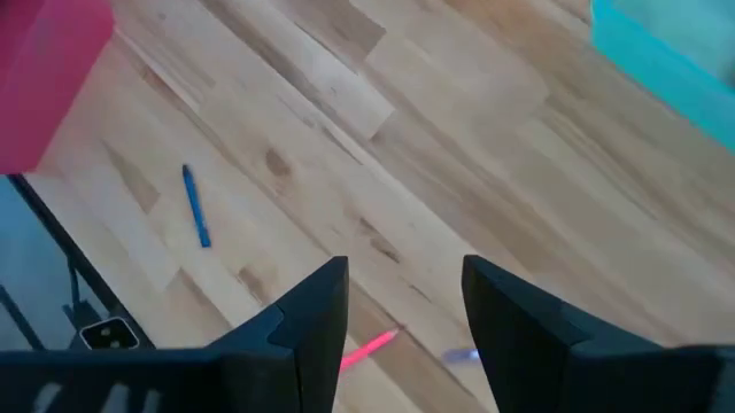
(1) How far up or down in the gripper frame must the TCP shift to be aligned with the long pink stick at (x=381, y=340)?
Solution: Down 6.5 inches
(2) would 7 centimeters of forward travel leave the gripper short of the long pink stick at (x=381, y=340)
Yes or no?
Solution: Yes
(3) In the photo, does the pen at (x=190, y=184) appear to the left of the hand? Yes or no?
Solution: Yes
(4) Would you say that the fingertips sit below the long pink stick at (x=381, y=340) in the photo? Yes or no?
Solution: No
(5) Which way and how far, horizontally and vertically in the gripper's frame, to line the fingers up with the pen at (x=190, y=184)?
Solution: Left 7.9 inches and down 2.2 inches
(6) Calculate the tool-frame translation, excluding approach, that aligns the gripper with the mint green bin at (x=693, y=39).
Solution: Right 7.9 inches and up 2.9 inches
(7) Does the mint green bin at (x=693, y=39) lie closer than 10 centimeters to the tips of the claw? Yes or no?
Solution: No
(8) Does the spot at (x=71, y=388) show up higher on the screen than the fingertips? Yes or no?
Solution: No
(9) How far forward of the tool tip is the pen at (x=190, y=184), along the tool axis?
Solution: Approx. 10.6 inches
